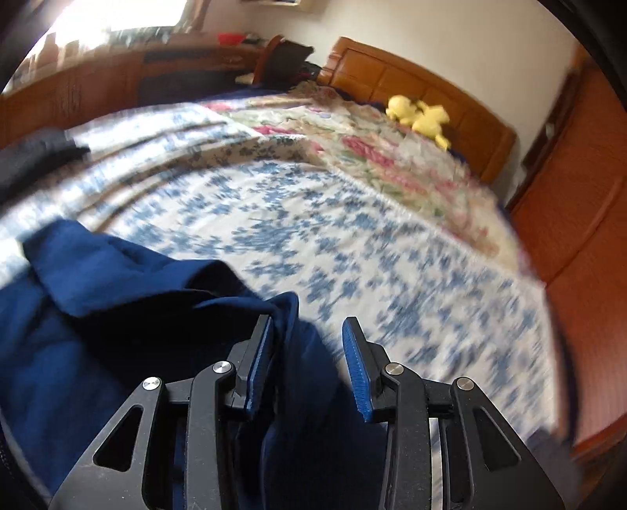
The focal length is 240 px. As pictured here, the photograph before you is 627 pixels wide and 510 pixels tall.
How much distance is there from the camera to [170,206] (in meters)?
0.32

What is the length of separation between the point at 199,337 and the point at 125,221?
0.731 feet

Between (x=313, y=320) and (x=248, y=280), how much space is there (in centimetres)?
9.0

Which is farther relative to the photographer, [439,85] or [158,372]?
[439,85]

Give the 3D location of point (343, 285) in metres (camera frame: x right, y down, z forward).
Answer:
(0.048, 0.033, 0.321)

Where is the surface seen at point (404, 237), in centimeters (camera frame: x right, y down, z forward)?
(19.3, -4.5, 45.1)

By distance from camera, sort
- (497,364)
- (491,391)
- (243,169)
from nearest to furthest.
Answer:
1. (491,391)
2. (497,364)
3. (243,169)

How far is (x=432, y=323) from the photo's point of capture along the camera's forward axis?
0.32m

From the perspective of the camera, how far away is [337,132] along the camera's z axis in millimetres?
844

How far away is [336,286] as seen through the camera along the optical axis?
12.40 inches

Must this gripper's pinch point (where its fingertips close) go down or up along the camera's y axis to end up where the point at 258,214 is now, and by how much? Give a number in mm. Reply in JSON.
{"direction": "up", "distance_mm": 107}

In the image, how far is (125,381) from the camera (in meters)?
0.14

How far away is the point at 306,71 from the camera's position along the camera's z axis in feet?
4.09

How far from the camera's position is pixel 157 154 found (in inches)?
15.26

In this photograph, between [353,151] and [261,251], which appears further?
[353,151]

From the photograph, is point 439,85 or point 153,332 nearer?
point 153,332

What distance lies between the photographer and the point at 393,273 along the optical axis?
36.8 cm

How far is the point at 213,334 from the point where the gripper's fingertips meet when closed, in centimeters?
9.4

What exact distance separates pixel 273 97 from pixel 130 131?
733 mm

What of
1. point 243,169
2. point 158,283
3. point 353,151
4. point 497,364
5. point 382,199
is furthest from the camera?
point 353,151

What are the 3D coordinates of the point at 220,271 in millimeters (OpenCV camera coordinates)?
(-92, 12, 245)

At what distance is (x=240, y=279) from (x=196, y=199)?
0.577 ft

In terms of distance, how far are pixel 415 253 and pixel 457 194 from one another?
641 mm

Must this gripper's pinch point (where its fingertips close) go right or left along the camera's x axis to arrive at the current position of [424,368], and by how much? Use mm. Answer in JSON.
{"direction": "right", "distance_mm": 150}

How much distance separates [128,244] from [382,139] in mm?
1144

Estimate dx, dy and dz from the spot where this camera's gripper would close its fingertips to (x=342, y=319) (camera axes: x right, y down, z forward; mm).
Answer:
(41, 35, 153)

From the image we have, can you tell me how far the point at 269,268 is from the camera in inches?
11.89
